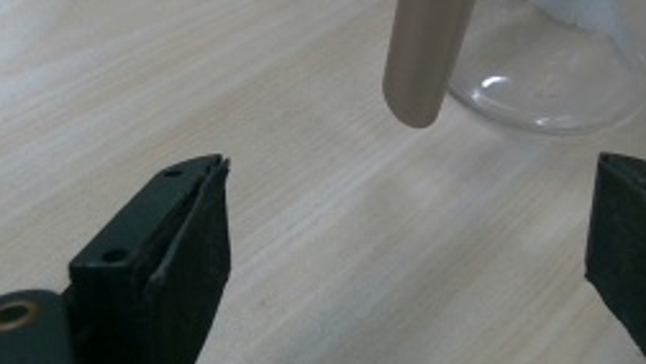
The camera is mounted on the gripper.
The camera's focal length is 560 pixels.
From the camera, how far is point column 314, row 165? Round it. Don't use digits.
Sixteen centimetres
Point column 549, row 62 or point column 583, row 352: which one is farther away from the camera?
Point column 549, row 62
the depth at point column 242, row 237? Round it. Don't use digits.
Fifteen centimetres
From where the camera sits, does point column 275, row 229 lie nearer than point column 111, row 106?
Yes
the depth at point column 155, row 3? Round it. Don't use digits.
Twenty centimetres
